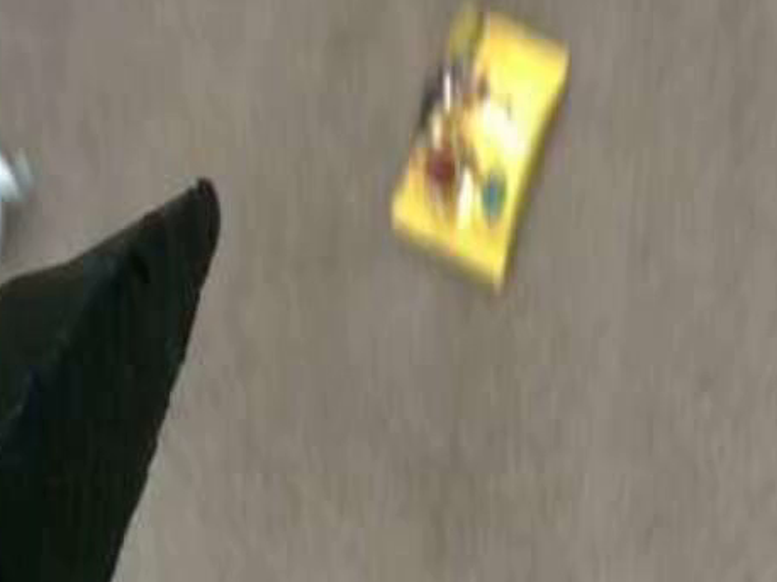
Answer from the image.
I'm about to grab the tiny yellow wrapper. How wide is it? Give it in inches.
Roughly 2.3 inches
